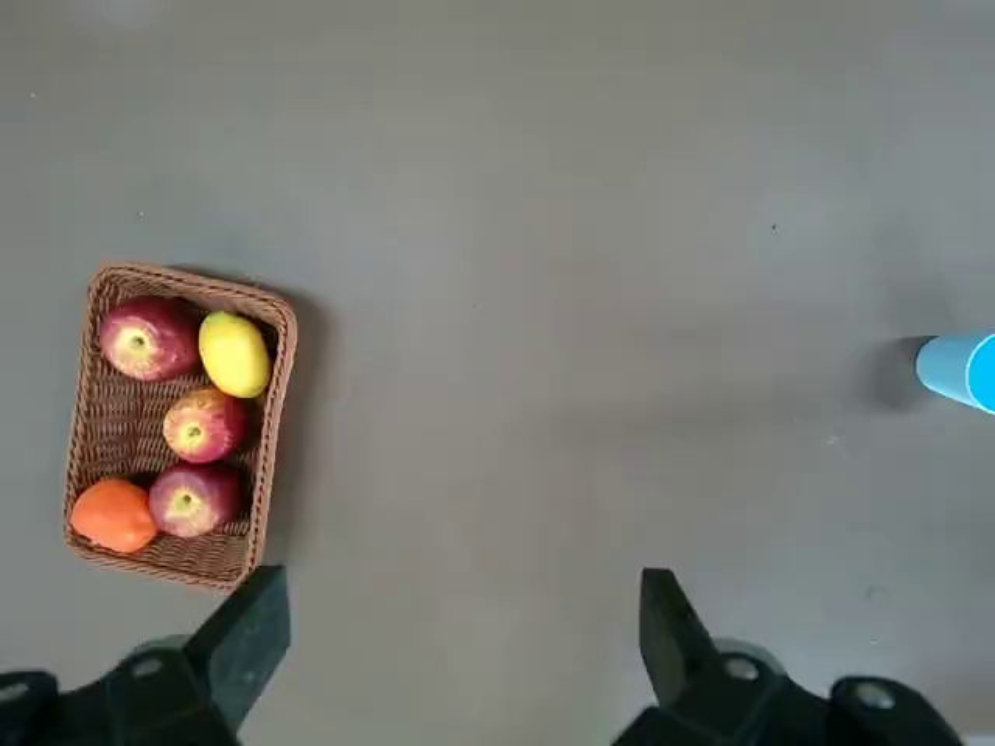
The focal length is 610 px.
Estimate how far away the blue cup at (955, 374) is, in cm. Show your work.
Real size ~ 6.1 cm
Edges: (955, 334), (955, 400)
Size in pixels = 400 - 334 = 66 px
Distance = focal length * real size / size in pixels = 610 * 6.1 / 66 = 56.4 cm
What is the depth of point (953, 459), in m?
0.61
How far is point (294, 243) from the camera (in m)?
0.60
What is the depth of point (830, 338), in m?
0.60
